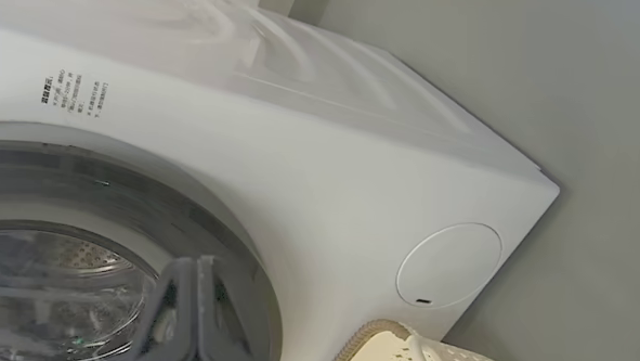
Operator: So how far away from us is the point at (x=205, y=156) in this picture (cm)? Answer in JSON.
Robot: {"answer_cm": 41.7}
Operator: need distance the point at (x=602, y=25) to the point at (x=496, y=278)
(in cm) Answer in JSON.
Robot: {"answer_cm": 26.0}
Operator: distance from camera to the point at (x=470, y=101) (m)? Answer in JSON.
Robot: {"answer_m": 0.692}
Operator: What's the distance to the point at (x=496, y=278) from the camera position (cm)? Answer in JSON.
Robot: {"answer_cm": 60.3}
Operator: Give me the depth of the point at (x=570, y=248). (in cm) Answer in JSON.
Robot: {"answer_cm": 54.0}
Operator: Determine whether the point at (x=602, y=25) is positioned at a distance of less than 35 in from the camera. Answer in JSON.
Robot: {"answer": true}
